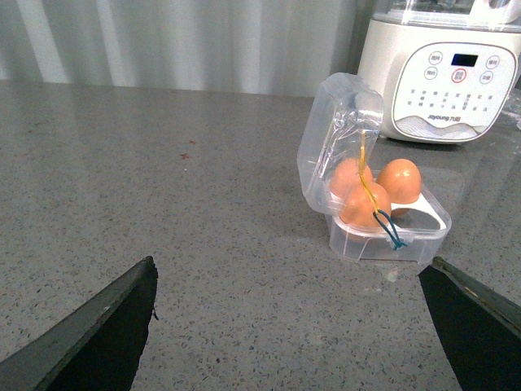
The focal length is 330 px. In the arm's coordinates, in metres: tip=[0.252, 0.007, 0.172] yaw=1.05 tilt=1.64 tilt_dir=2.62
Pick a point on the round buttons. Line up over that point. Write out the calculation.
Round buttons: pixel (435, 57)
Spot straight below the gripper: below the image
Gap right in the image ≈ 0.226 m
Gap up in the image ≈ 0.386 m
Image right, in the arm's axes = (cos(yaw), sin(yaw)) = (cos(1.05), sin(1.05)) = (0.498, 0.867)
Image up, in the arm's axes = (-sin(yaw), cos(yaw)) = (-0.867, 0.498)
Move = gap right · image right + gap up · image up = 0.226 · (0.498, 0.867) + 0.386 · (-0.867, 0.498) = (-0.222, 0.388) m
New position = tip + move = (0.252, 0.007) + (-0.222, 0.388) = (0.030, 0.395) m
Length of the move = √((-0.222)² + 0.388²) = 0.447 m
Already lined up (within 0.02 m)? 0.447 ≥ 0.02, so no
